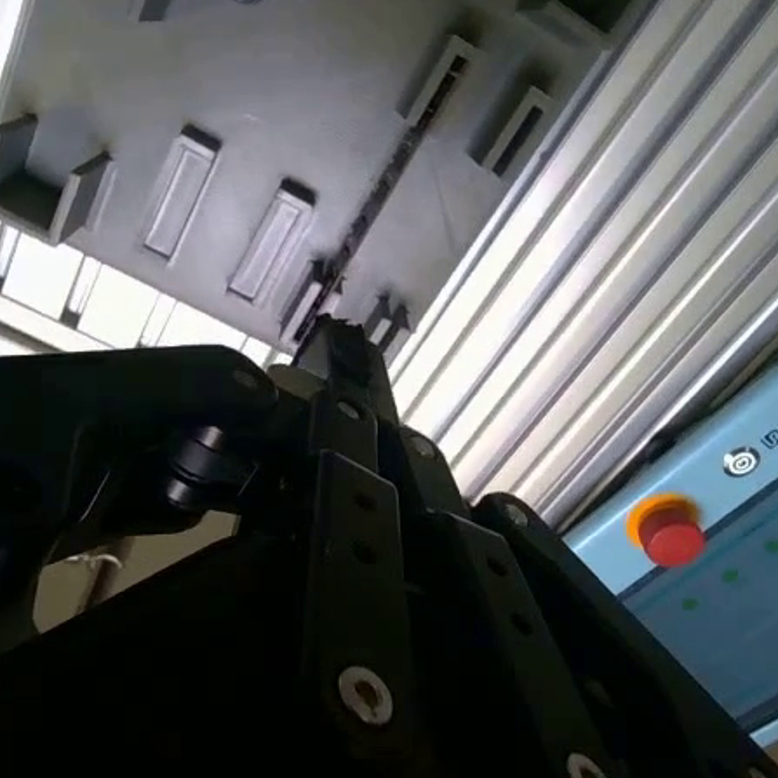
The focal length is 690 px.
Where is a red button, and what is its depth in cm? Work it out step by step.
Location: (670, 535)
Edge pixels: (644, 550), (697, 524)
Size in pixels = √((697 − 644)² + (550 − 524)²) = 59 px
Actual size ≈ 2.8 cm
Depth = focal length × actual size ÷ size in pixels = 690 × 2.8 ÷ 59 = 32.7 cm
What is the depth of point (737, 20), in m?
0.274
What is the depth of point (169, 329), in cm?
34.8
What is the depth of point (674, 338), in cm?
34.3
